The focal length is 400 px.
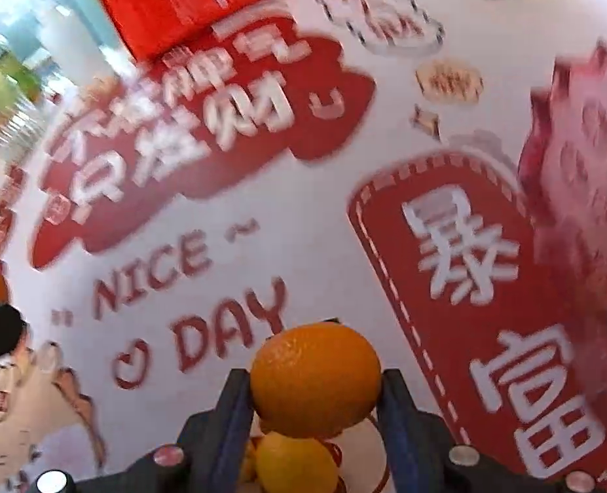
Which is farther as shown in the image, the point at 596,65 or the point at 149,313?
the point at 149,313

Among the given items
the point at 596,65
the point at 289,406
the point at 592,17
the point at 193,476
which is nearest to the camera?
the point at 193,476

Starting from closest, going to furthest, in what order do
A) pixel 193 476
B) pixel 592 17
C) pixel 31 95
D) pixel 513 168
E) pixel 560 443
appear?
pixel 193 476
pixel 560 443
pixel 513 168
pixel 592 17
pixel 31 95

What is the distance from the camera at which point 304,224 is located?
0.233 m

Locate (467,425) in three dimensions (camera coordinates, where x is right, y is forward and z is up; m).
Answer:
(0.072, 0.154, -0.078)

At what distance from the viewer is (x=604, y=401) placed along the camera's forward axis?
0.137 metres

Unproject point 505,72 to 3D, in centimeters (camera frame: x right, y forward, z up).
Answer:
(15.5, 26.2, 13.8)

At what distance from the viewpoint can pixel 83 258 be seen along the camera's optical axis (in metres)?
0.273

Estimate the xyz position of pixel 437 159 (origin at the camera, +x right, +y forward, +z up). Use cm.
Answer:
(8.2, 23.3, 5.4)

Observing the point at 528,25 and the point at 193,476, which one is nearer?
the point at 193,476

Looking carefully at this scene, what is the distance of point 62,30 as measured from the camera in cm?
39.8

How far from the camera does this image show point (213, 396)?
192 millimetres

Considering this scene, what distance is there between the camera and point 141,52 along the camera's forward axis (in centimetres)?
40.3

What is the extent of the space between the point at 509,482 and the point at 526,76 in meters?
0.294

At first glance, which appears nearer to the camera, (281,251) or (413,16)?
(281,251)

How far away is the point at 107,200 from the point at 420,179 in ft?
0.791

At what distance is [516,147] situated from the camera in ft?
0.730

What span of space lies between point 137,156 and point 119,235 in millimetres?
83

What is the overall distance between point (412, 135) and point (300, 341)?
183mm

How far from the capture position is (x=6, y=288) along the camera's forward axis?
12.2 cm

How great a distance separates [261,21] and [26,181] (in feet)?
1.046

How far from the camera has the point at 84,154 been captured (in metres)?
0.352

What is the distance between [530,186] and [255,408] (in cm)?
12.0
